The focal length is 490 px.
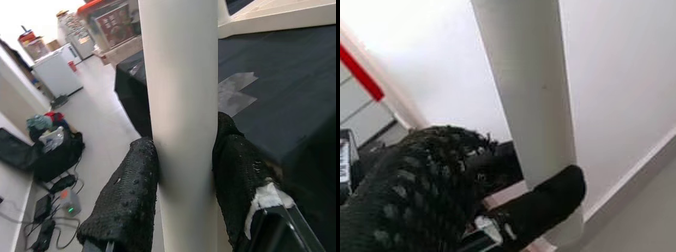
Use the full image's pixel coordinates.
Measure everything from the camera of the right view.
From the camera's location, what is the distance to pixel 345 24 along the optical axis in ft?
3.570

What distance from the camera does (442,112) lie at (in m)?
1.183

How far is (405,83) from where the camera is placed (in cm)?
114.4

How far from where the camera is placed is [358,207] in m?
0.076

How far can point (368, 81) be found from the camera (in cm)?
144.5

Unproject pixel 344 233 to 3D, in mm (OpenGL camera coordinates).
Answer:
(-23, -15, -73)

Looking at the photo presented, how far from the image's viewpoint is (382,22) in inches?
43.42

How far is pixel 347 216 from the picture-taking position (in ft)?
0.247

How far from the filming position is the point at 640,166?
140.7 cm

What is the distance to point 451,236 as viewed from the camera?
0.088 meters
